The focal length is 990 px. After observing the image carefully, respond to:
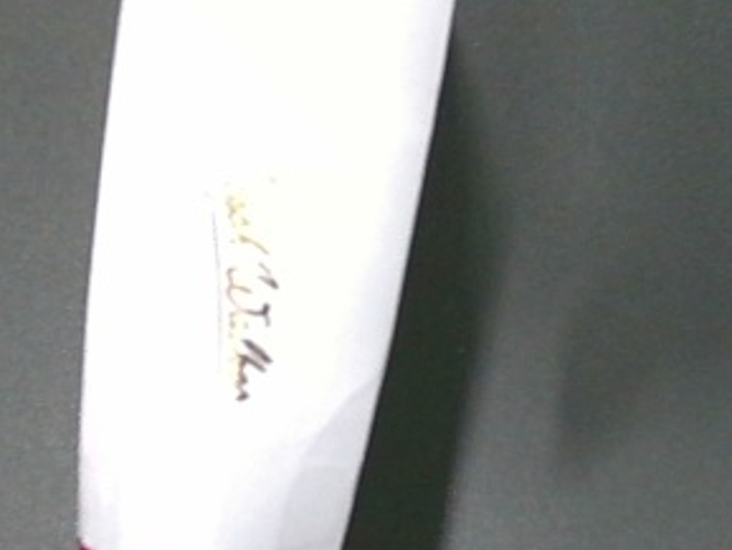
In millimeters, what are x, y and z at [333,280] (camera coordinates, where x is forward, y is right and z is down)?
(106, -4, 1)

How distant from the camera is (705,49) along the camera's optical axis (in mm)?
188

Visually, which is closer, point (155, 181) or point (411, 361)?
point (155, 181)

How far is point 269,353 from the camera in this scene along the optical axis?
4.17 inches

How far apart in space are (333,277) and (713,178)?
0.363 ft

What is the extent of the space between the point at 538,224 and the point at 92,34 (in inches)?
3.78

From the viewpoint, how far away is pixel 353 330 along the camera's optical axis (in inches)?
4.28

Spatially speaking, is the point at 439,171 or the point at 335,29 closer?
the point at 335,29

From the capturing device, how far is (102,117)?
0.194m

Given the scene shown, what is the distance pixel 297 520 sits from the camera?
11.1 centimetres

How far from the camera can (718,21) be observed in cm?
18.8

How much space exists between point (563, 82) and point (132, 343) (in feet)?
0.370

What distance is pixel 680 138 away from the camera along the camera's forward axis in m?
0.189

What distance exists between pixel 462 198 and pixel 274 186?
9.4 cm

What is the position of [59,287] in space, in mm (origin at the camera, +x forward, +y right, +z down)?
(197, -62, 3)

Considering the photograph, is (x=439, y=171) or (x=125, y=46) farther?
(x=439, y=171)

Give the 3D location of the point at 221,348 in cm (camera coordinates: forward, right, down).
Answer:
(10.5, -1.6, 0.8)

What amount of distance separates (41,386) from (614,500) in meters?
0.116

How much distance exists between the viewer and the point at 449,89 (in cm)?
19.3

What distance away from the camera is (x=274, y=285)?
10.5cm
